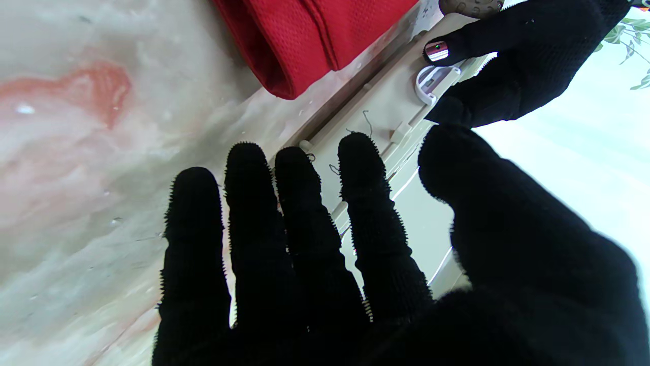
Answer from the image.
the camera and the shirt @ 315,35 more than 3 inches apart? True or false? True.
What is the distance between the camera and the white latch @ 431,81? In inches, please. 8.7 inches.
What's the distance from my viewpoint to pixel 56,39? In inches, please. 2.9 inches.
